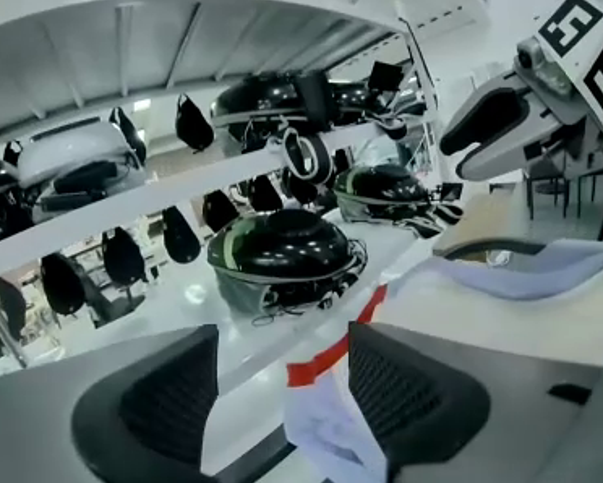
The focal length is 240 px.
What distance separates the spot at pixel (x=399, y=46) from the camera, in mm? ~3533 millimetres
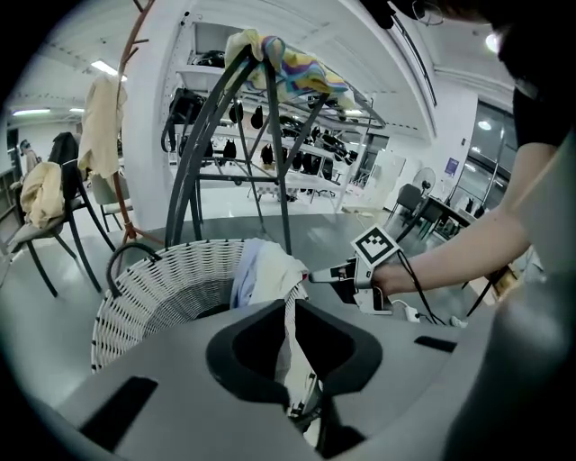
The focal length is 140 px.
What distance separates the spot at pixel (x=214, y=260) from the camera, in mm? ~330 millimetres
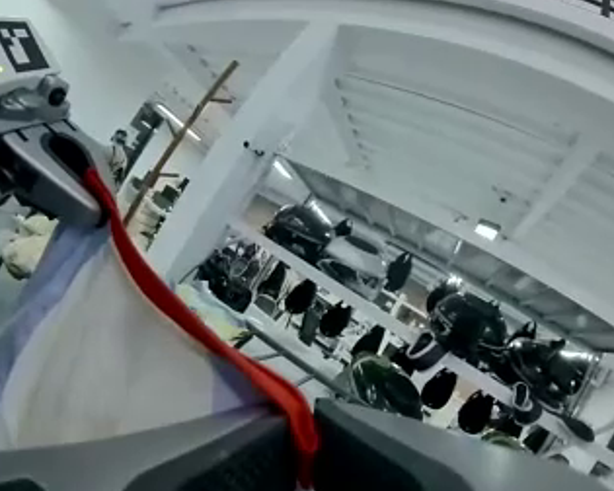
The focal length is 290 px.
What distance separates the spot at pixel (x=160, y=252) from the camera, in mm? ~1408 millimetres
